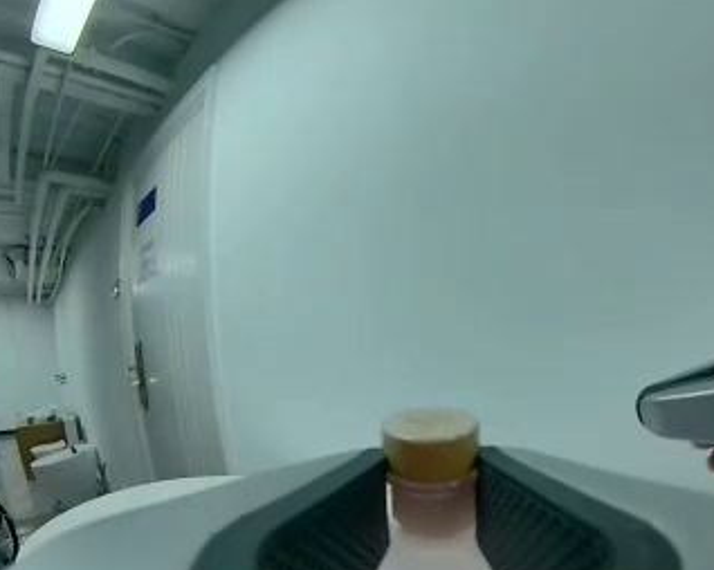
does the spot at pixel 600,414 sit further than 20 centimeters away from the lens Yes
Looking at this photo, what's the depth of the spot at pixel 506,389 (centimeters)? 46.7 centimeters
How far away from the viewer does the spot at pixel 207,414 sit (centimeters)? 105.6 centimeters
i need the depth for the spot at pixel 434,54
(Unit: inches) 21.6 inches
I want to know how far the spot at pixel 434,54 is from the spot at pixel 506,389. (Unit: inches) 23.7 inches
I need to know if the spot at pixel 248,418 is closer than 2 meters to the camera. Yes
